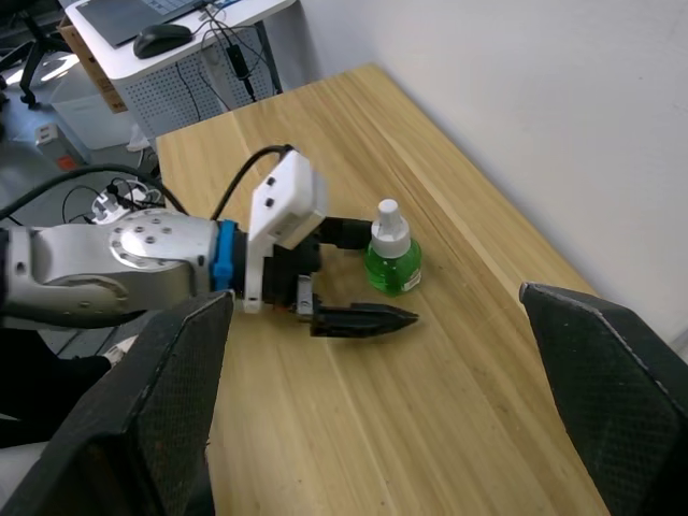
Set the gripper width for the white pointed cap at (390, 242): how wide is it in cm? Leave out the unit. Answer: 2.5
